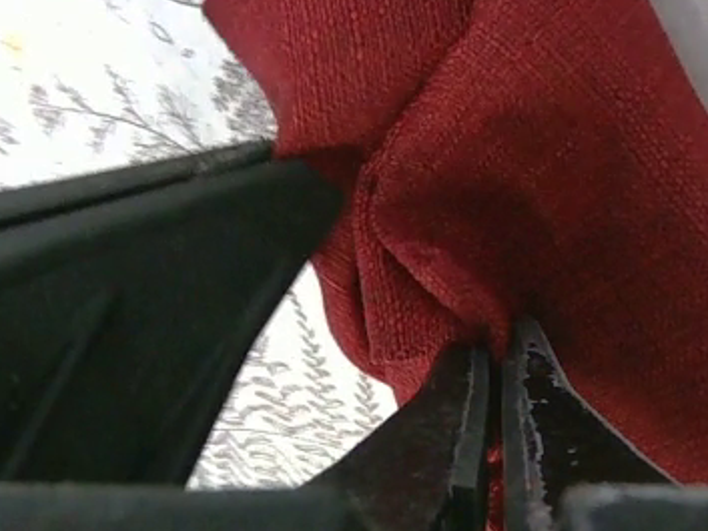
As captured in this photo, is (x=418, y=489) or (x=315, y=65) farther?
(x=315, y=65)

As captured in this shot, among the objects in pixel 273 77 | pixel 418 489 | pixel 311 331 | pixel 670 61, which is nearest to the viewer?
pixel 418 489

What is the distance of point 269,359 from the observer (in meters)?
0.244

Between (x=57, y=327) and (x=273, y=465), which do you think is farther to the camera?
(x=273, y=465)

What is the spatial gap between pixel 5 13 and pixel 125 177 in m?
0.185

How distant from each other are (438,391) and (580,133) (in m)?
0.044

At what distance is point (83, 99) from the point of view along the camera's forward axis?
26.8 cm

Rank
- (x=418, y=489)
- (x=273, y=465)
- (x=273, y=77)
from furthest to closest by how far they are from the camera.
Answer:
(x=273, y=465) > (x=273, y=77) > (x=418, y=489)

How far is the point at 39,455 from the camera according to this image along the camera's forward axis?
0.408 feet

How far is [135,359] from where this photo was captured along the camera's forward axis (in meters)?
0.129

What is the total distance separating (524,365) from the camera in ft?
0.383

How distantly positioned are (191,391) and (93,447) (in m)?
0.015

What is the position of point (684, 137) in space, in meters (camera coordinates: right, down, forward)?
(0.048, -0.019, 0.121)

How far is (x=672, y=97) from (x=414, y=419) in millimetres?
62

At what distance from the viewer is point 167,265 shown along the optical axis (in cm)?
12.6

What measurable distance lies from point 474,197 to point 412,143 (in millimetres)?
12

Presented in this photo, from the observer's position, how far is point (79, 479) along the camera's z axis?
130 mm

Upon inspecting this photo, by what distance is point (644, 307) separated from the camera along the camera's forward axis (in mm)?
130

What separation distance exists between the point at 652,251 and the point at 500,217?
24mm

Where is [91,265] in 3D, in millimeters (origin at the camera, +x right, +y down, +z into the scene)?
(-34, 0, 121)

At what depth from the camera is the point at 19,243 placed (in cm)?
11.7

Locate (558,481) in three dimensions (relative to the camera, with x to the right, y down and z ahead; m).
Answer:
(0.019, 0.020, 0.078)

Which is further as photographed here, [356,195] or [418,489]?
[356,195]
